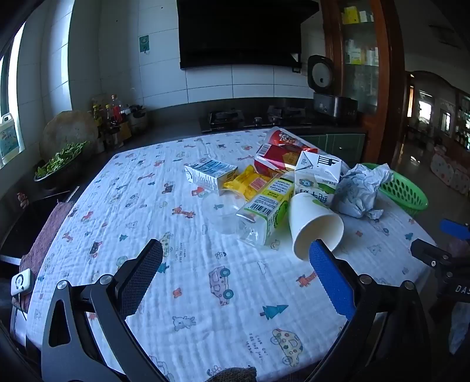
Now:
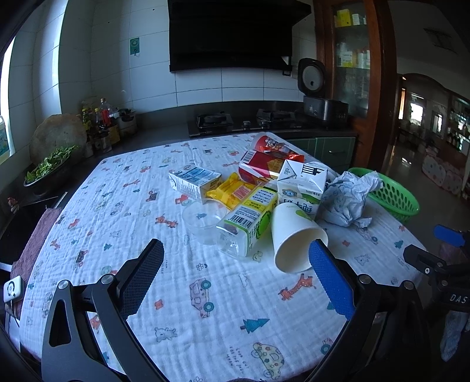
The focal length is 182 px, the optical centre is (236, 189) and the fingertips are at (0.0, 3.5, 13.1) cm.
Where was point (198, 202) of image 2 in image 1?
[214, 193]
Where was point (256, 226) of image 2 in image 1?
[274, 215]
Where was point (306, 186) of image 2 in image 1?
[322, 176]
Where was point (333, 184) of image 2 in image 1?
[346, 176]
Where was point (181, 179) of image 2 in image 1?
[197, 171]
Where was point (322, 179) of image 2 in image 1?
[338, 169]
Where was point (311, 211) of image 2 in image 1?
[326, 201]
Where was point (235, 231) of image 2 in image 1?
[253, 220]
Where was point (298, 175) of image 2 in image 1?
[314, 165]
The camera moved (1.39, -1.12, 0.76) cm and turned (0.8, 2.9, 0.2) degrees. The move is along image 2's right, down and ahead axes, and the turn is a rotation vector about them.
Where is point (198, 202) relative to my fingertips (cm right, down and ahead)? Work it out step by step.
Match in image 1: (214, 193)
Lens distortion: small
Without the rotation = (214, 193) rotated by (-0.8, -2.9, -0.2) degrees = (205, 196)
Disparity in x = 205 - 198 = 7 px, too small to triangulate
Depth: about 36.1 cm
Right of the camera: about -7.8 cm
Down from the camera: about 2.5 cm
Offset = (right, down, depth) - fingertips = (-7.8, 2.5, 36.1) - (0.0, 3.5, 13.1) = (-7.8, -1.0, 23.0) cm
Between the fingers? no
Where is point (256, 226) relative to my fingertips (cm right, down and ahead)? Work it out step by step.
Match in image 1: (274, 215)
Lens distortion: small
Without the rotation = (274, 215) rotated by (-0.8, -2.9, -0.2) degrees = (265, 217)
Disparity in x = 265 - 256 = 9 px, too small to triangulate
Depth: about 23.7 cm
Right of the camera = (x - centre x) * depth / focal length = (256 - 236) * 23.7 / 182 = 2.6 cm
Down from the camera = (y - centre y) * depth / focal length = (226 - 189) * 23.7 / 182 = 4.8 cm
Offset = (right, down, depth) - fingertips = (2.6, 4.8, 23.7) - (0.0, 3.5, 13.1) = (2.6, 1.3, 10.6) cm
Between the fingers? no
